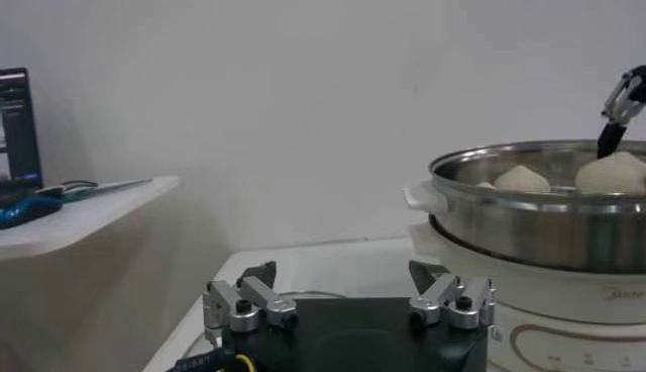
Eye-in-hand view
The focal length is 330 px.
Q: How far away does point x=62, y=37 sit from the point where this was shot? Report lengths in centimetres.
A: 69.8 cm.
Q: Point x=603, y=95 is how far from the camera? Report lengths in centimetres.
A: 66.1 cm.
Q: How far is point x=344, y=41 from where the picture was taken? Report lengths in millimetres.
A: The camera is 667 mm from point x=344, y=41.
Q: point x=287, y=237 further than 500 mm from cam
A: Yes
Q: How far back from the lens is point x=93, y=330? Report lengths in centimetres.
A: It's about 88.7 cm away.
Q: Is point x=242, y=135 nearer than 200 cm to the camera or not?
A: Yes
